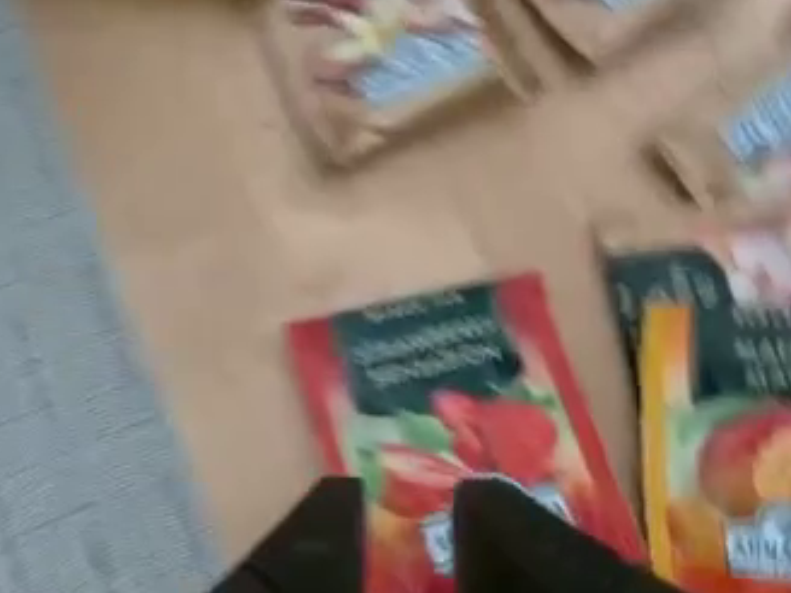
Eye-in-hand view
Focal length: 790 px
Please say which way the orange sachet at pixel (x=787, y=466) must be moved horizontally for it to be centred in this photo.
[a] right
[b] left

[b] left

Is the gripper located left or right of the red sachet at pixel (x=461, y=432) in the camera view?
[a] left
[b] right

[a] left

Assess: does a 1.3 inches forward motion of the gripper leave the fingertips short of the orange sachet at pixel (x=787, y=466)?
[a] Yes
[b] No

[a] Yes

